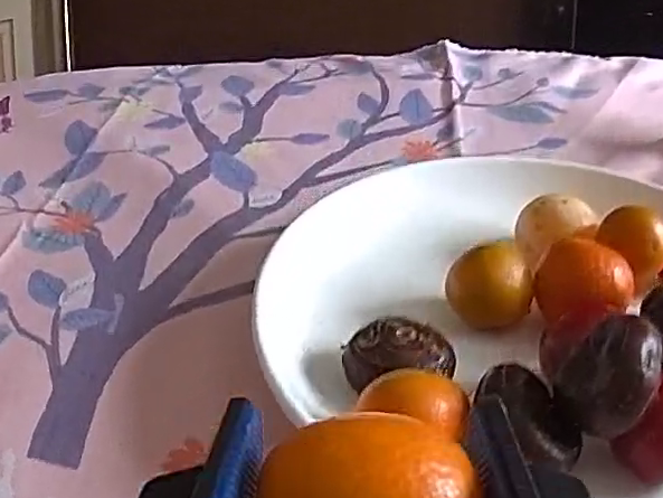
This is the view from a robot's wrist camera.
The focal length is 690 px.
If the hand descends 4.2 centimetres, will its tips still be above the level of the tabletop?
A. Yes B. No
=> A.
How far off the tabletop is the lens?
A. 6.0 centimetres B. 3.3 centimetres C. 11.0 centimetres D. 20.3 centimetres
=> D.
